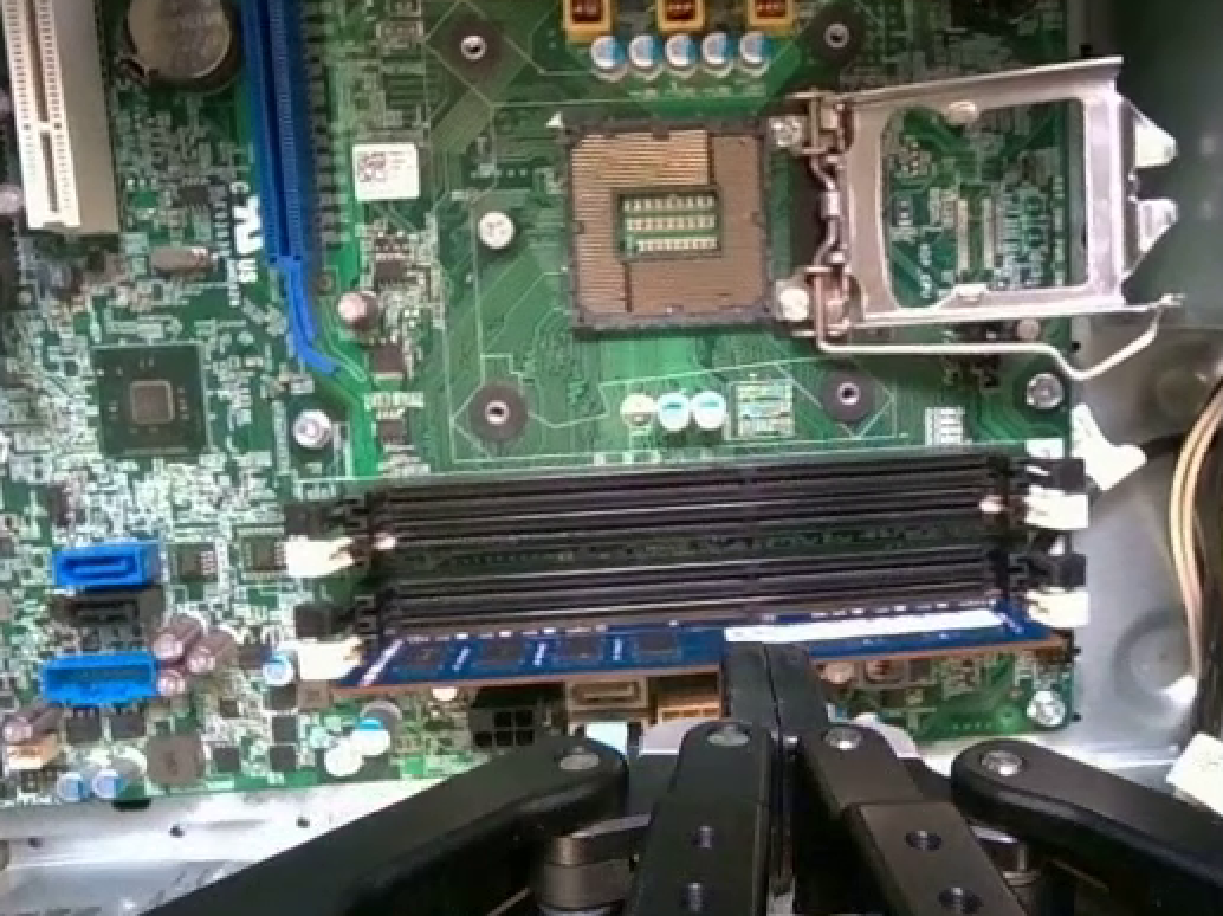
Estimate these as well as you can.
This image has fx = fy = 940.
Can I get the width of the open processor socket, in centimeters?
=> 3.9 cm
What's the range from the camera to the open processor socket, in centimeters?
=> 19.5 cm
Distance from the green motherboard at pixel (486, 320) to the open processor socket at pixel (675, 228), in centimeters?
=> 4.4 cm
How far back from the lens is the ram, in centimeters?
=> 18.6 cm
